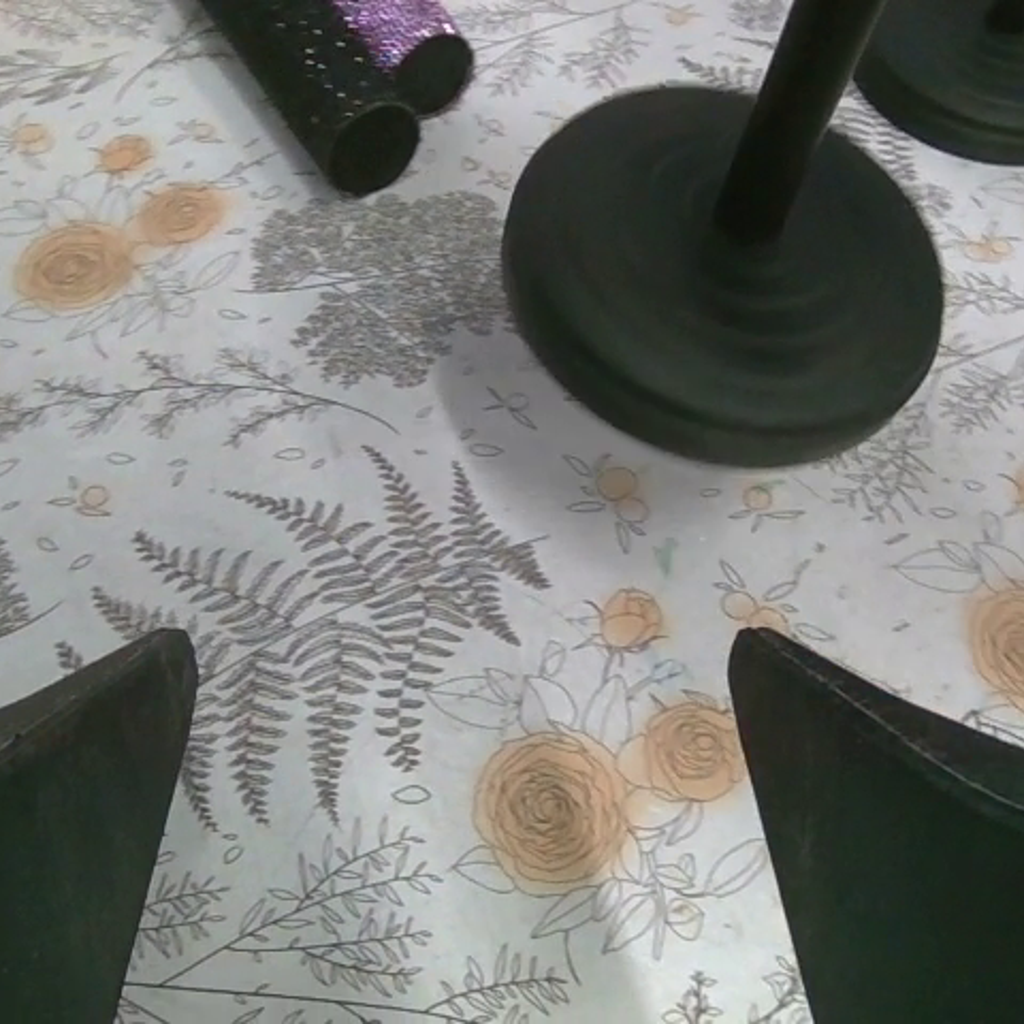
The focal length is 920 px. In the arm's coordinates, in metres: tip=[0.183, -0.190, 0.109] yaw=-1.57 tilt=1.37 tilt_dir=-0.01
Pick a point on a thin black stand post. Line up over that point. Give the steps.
Thin black stand post: at (707, 233)
Spot straight below the gripper: (453, 777)
Gap right in the image ≈ 0.057 m
Gap up in the image ≈ 0.112 m
Image right, in the arm's axes = (cos(yaw), sin(yaw)) = (cos(-1.57), sin(-1.57)) = (0.001, -1.000)
Image up, in the arm's axes = (-sin(yaw), cos(yaw)) = (1.000, 0.001)
Move = gap right × image right + gap up × image up = 0.057 × (0.001, -1.000) + 0.112 × (1.000, 0.001) = (0.112, -0.057) m
Target = tip + move = (0.183, -0.190) + (0.112, -0.057) = (0.295, -0.247) m
Distance to move = √(0.112² + (-0.057)²) = 0.126 m
Already lined up (within 0.02 m)? 0.126 ≥ 0.02, so no
